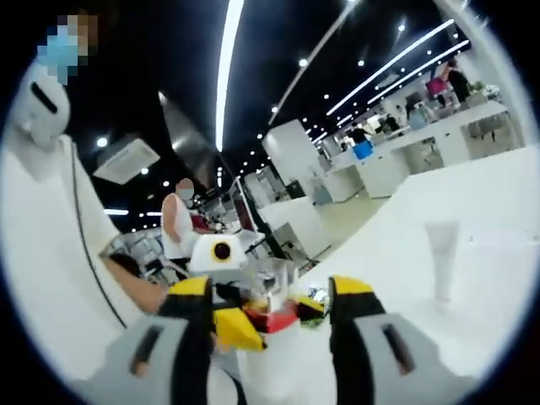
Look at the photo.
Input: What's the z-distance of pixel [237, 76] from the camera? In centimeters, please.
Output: 220.2 centimeters
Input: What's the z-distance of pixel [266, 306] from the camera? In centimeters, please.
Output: 11.0 centimeters
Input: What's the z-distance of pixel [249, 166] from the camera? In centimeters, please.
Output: 556.2 centimeters
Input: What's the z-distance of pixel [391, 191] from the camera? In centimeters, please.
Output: 231.6 centimeters
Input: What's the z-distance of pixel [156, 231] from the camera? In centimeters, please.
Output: 437.9 centimeters
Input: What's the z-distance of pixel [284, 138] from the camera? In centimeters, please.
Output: 465.4 centimeters
